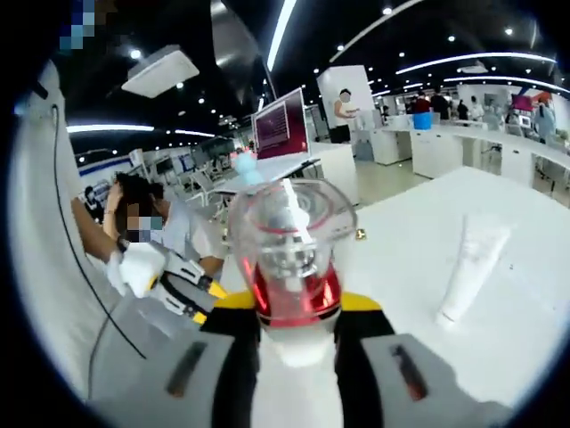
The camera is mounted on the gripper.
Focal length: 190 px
**Question:** distance between point (297, 315) and point (225, 121) (m)?
**Answer:** Approx. 5.98 meters

**Question:** What's the distance to the white bench located at (401, 259) from the camera position (m)?
**Answer:** Approx. 0.34 meters

**Question:** Tell me the distance from the camera to point (423, 130). In m, please.
**Answer:** Approx. 2.08 meters

**Question:** Find the depth of point (394, 225). In m, please.
**Answer:** Approx. 0.46 meters

**Question:** Distance of point (449, 262) from the lens (m)?
**Answer:** Approx. 0.28 meters

**Question:** Camera distance of point (437, 90) (m)?
**Answer:** Approx. 3.26 meters

**Question:** Work out how far point (297, 315) is from the camera's viewpoint. In m, please.
**Answer:** Approx. 0.08 meters

